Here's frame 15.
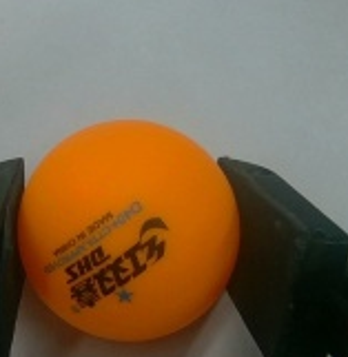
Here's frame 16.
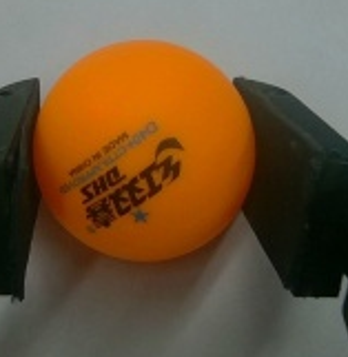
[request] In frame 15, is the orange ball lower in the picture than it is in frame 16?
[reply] Yes
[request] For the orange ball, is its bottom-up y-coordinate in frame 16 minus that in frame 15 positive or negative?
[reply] Positive
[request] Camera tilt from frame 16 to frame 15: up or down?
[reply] Up
